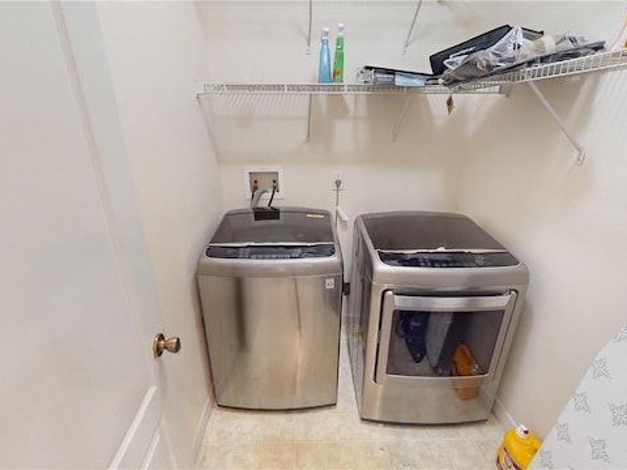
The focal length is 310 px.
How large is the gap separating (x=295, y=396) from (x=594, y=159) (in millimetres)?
1571

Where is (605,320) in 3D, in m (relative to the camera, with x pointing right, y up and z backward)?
(0.96, -0.28, -1.04)

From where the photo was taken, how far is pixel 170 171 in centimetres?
112

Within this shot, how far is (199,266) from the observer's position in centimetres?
128

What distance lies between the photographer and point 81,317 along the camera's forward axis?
0.49 meters

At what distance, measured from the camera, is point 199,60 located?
1.47 meters

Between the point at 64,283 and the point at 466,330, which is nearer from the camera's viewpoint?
the point at 64,283

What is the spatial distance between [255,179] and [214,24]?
817 mm

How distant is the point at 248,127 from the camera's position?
5.73ft

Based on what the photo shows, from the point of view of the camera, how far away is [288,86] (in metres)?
1.43

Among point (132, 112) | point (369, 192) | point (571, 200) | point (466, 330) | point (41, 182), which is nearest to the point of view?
point (41, 182)

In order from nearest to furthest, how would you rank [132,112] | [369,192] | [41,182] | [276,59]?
[41,182] < [132,112] < [276,59] < [369,192]

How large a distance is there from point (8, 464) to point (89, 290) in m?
0.23

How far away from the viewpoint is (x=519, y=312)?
4.20 feet

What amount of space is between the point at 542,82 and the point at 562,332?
984 mm

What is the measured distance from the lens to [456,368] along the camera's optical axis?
1.43 meters

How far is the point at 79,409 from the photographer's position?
485 mm

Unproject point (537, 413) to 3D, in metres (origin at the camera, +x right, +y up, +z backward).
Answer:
(0.95, -0.76, -1.33)

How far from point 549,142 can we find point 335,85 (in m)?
0.91

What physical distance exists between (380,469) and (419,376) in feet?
1.42

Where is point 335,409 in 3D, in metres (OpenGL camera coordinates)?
(0.11, -0.92, -1.63)

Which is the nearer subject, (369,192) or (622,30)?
(622,30)
